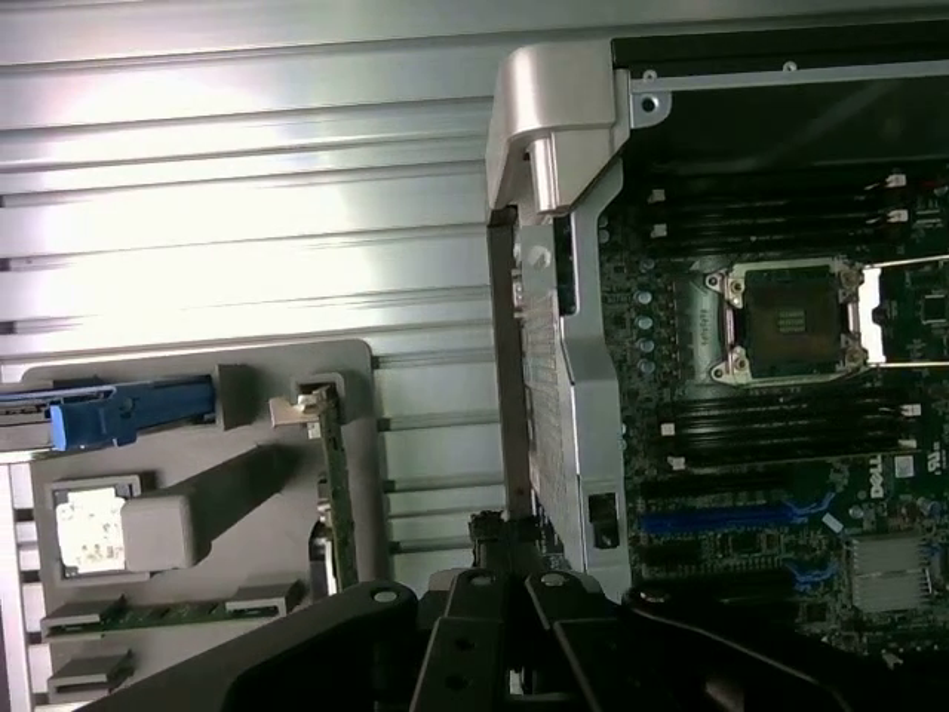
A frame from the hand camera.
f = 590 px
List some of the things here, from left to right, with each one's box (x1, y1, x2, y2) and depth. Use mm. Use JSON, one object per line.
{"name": "green expansion card", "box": [42, 581, 304, 641], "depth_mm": 342}
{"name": "green computer motherboard", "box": [599, 162, 949, 656], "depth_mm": 353}

